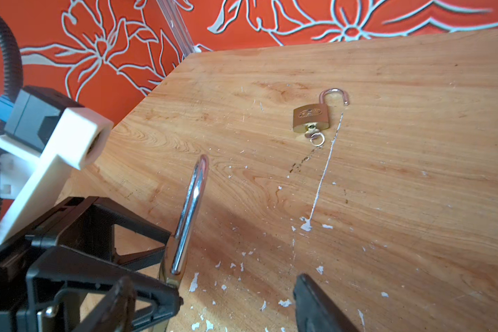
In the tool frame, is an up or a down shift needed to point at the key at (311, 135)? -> down
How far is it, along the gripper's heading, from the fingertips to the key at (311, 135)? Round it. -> 24 centimeters
